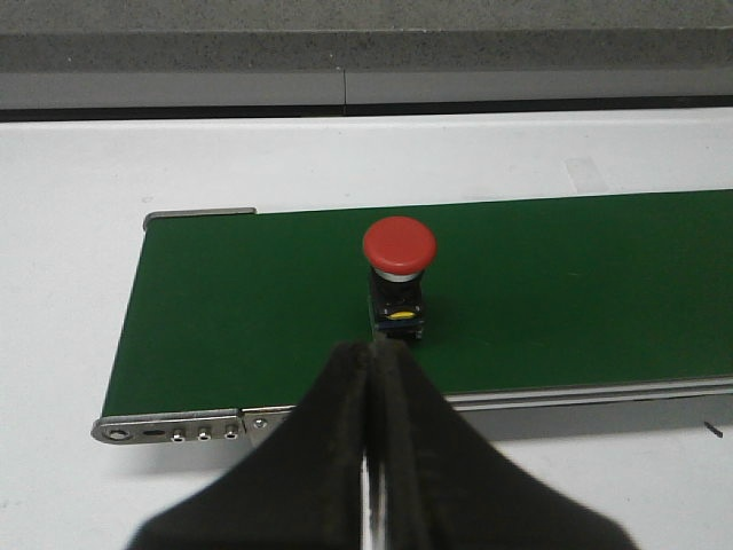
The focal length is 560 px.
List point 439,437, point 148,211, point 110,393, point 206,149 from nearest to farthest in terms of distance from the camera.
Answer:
point 439,437 < point 110,393 < point 148,211 < point 206,149

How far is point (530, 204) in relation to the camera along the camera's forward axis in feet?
1.351

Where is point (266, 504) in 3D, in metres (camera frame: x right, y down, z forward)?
(-0.011, 0.028, 0.063)

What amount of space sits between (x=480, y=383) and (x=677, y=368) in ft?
0.374

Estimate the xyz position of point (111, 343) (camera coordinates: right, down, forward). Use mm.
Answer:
(-186, 68, 412)

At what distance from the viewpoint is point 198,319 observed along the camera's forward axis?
13.65 inches

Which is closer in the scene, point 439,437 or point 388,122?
point 439,437

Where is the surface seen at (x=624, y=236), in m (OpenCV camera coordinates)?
(0.178, -0.009, 0.391)

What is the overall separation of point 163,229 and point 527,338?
0.834ft

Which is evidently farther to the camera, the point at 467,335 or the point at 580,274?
the point at 580,274

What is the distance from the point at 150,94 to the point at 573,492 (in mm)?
508

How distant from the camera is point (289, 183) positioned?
1.715 ft

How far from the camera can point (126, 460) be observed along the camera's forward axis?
0.358 metres

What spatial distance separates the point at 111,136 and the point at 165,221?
216 mm

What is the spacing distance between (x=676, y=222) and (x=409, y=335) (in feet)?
0.712

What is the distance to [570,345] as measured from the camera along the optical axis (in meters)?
0.334

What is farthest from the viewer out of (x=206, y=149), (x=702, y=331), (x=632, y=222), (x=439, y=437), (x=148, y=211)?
(x=206, y=149)

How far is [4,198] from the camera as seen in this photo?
0.505 meters

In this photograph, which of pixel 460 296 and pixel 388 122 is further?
pixel 388 122

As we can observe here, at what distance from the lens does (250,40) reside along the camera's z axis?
1.693 ft

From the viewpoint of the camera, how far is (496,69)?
0.553 m

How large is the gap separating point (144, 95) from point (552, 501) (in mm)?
588

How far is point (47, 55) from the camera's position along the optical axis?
1.719 ft
